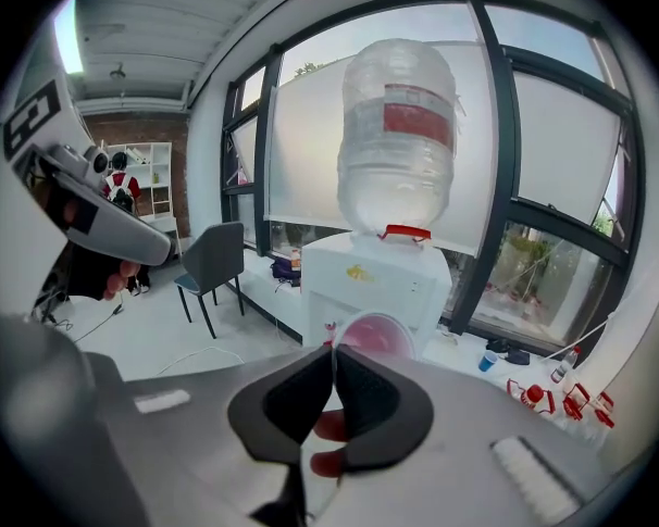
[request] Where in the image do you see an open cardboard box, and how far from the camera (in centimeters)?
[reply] This image doesn't seem to have an open cardboard box in it.
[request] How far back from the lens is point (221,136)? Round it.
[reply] Depth: 158 centimetres.
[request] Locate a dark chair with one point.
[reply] (213,263)
